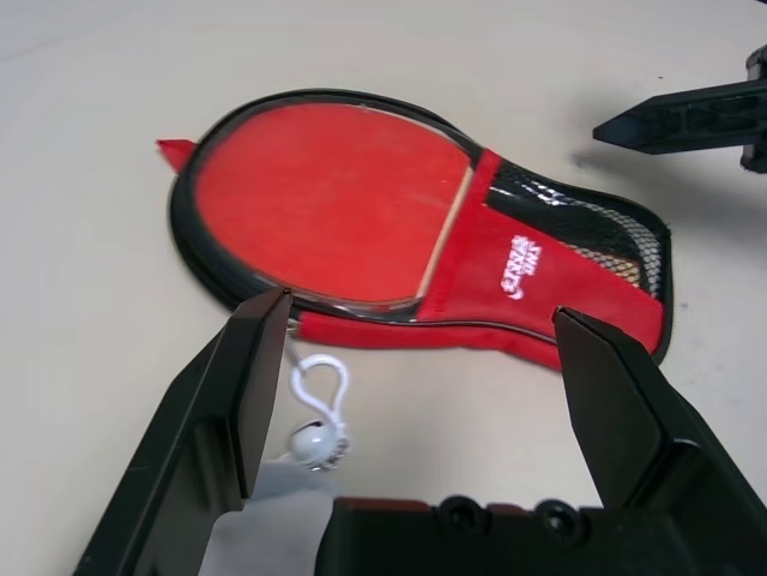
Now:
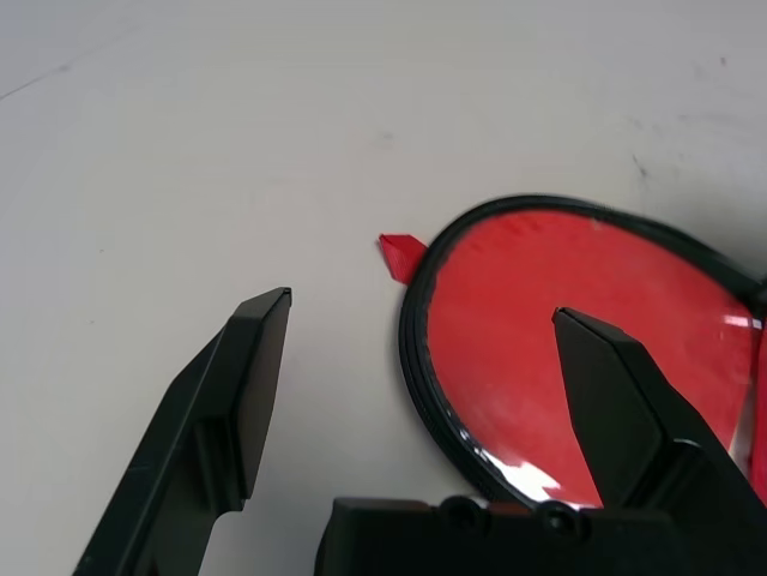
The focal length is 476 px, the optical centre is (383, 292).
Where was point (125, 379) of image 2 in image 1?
[98, 302]
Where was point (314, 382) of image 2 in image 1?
hidden
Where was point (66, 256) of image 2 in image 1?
[47, 194]
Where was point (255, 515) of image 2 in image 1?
hidden
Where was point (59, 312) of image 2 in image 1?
[38, 241]
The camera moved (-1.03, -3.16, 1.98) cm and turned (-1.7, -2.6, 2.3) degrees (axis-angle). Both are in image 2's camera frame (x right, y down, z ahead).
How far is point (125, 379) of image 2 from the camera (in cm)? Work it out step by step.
Match in image 1: (98, 302)
Lens distortion: small
With the camera's turn undone = (98, 302) rotated by (1.7, 2.6, -2.3) degrees = (127, 299)
Disparity in y = 299 − 379 = -80 px
Pixels from centre = 299 − 292 = 7 px
Depth = (focal length × move down − pixels from centre × move ahead) ÷ disparity = (476 × (-3.16) − 7 × 1.98) ÷ (-80) = (-1504.16 − 13.86) ÷ (-80) = -1518.02 ÷ (-80) = 19.0 cm
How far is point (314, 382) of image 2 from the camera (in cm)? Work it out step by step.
Match in image 1: hidden, so can't triangulate
Estimated depth ≈ 19.2 cm
